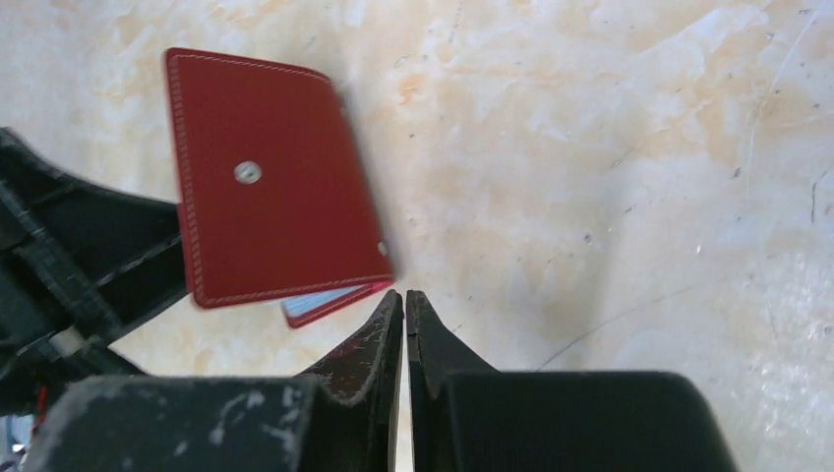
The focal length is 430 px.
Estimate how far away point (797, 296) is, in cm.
13.1
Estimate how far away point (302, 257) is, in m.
0.173
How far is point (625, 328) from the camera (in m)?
0.154
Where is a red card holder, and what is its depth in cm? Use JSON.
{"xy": [279, 225], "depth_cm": 17.2}
